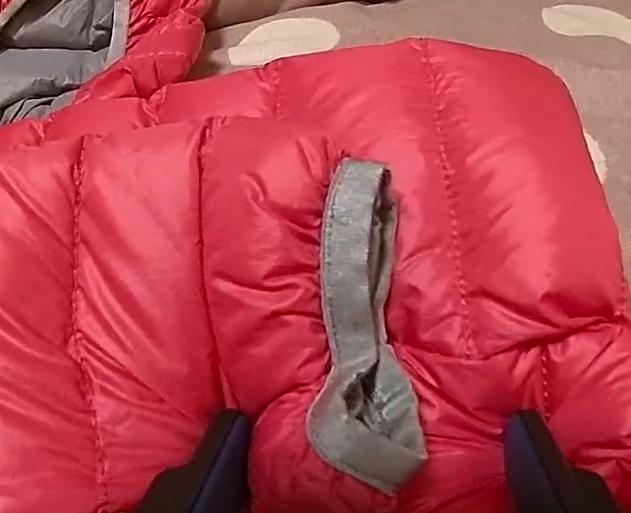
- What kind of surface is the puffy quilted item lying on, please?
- A brownish fabric with pale oval spots
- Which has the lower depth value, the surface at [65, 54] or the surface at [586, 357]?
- In this photo, of the surface at [65, 54] and the surface at [586, 357], the one closer to the camera is the surface at [586, 357].
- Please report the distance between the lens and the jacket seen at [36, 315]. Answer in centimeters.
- The estimated depth of the jacket seen at [36, 315] from the camera is 10.7cm.
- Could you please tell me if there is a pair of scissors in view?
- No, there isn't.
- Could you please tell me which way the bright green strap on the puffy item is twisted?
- The strap is actually grey, not bright green.
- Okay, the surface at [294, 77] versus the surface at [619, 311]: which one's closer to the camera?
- Comparing how far the surface at [294, 77] and the surface at [619, 311] are from the camera, the nearer is the surface at [619, 311].
